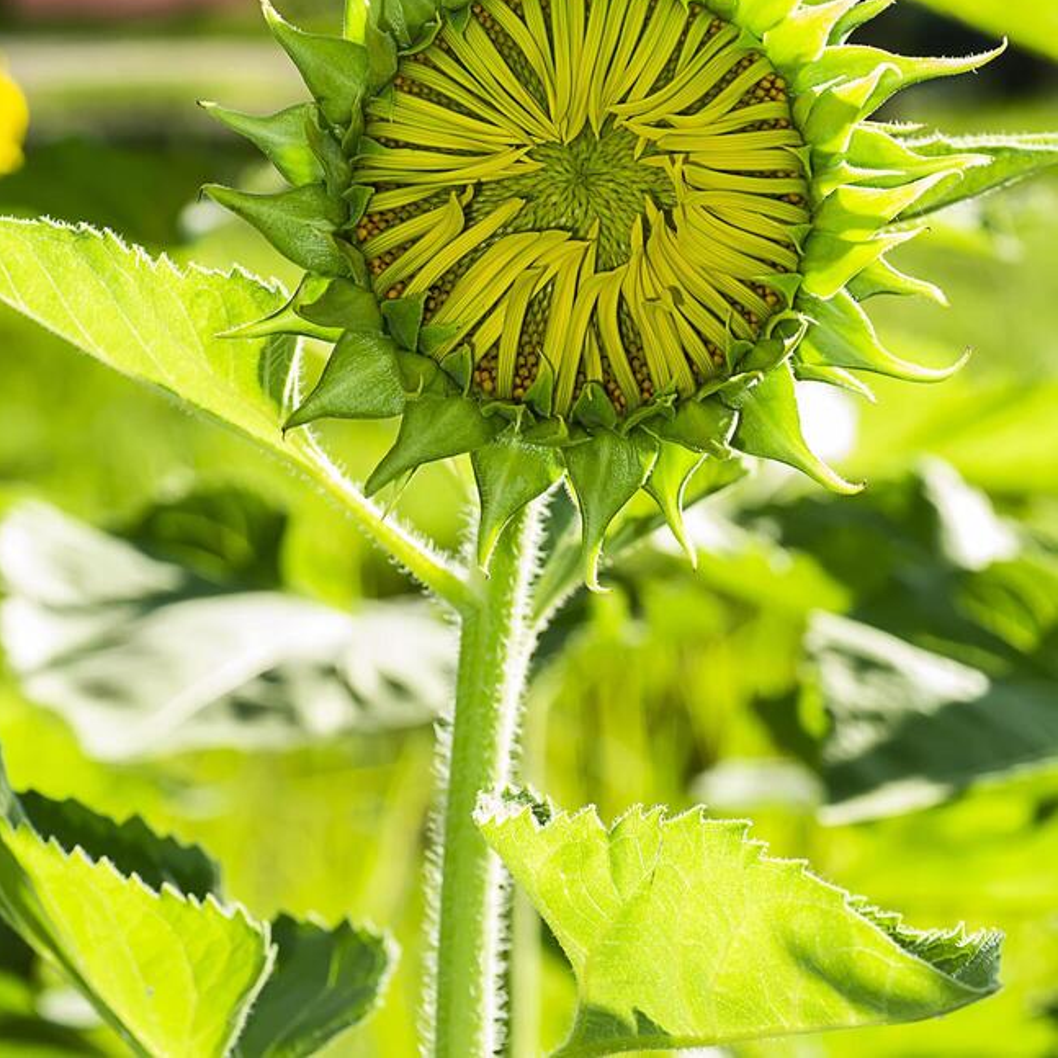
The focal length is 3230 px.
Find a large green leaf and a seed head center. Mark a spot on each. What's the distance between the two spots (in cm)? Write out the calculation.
Large green leaf: at (200, 651), depth ≈ 88.5 cm
Seed head center: at (584, 192), depth ≈ 60.8 cm
Difference in the image plane ≈ 15.3 cm
Depth difference = 88.5 - 60.8 = 27.7 cm
Straight-line distance = √(difference in the image plane² + depth difference²) = √(15.3² + 27.7²) = 31.6 cm
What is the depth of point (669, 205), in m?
0.614
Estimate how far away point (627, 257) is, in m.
0.611
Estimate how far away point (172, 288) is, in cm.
64.4
